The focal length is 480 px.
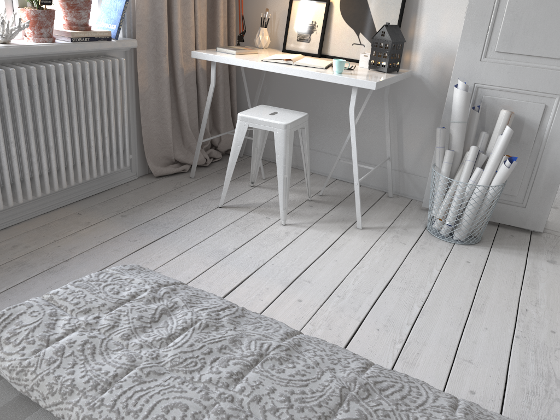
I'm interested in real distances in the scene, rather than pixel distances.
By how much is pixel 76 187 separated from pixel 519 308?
7.40 feet

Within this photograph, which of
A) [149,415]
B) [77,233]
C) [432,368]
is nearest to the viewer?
[149,415]

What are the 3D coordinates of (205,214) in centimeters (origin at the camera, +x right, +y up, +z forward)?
(-40, -3, 262)

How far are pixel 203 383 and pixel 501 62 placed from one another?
7.87ft

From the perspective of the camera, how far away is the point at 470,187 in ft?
8.22

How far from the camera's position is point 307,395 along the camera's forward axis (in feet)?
2.28

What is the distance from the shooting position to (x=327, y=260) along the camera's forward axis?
2.27 m

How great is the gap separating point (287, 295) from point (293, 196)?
1048 millimetres

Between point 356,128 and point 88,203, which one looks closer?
point 88,203

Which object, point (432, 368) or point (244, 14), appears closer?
point (432, 368)

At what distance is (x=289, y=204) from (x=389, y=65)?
0.94m

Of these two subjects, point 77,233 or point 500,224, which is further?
point 500,224

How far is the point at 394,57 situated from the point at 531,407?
178cm

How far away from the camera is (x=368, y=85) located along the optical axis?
2.30m

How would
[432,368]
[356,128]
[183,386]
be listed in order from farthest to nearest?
[356,128] > [432,368] > [183,386]

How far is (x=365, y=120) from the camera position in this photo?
307 centimetres

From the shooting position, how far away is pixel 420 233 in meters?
2.62

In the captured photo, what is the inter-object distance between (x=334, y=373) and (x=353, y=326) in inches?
43.5

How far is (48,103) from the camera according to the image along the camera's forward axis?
220 centimetres

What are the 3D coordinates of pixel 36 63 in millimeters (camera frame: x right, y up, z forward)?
(-1101, 657, 2196)

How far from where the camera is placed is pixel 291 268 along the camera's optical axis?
2.17m

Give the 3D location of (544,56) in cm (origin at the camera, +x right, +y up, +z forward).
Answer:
(132, 75, 241)

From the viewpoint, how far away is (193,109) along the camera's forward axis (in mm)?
3078
